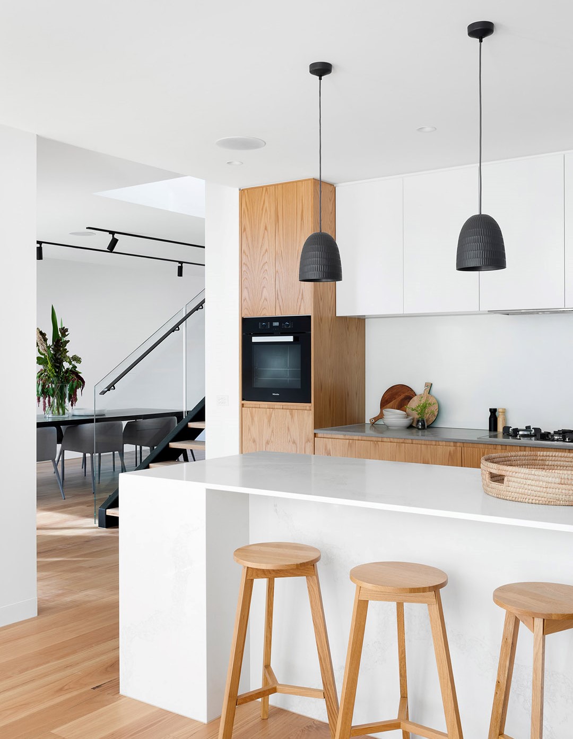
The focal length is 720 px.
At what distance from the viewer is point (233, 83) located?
306 centimetres

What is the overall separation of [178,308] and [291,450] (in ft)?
20.1

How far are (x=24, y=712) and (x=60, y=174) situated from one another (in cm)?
351

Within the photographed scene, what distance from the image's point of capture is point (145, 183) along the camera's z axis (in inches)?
207

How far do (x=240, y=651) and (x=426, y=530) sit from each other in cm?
76

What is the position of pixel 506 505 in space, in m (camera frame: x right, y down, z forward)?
(0.66, 0.41, 2.16)

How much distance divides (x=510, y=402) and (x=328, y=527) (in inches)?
90.2

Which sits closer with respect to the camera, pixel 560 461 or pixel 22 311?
pixel 560 461

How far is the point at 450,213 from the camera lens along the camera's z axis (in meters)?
4.36

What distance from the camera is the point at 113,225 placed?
6.79 m

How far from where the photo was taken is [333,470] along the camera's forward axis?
9.40ft

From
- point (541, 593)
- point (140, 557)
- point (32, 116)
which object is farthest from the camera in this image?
point (32, 116)

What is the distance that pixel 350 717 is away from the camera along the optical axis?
7.02 ft

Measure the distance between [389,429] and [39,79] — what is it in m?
2.93

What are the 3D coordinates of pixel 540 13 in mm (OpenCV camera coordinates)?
(867, -1214, 2453)

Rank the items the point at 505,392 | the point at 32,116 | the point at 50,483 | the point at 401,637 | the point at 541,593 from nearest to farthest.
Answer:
the point at 541,593 < the point at 401,637 < the point at 32,116 < the point at 505,392 < the point at 50,483

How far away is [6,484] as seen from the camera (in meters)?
3.64

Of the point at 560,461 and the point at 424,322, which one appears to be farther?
the point at 424,322

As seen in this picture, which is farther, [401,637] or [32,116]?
[32,116]

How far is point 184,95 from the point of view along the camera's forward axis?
3.18 metres

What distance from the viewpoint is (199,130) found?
12.1ft

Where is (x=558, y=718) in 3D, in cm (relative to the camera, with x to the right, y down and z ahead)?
(85, 109, 225)

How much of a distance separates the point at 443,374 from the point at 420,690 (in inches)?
106
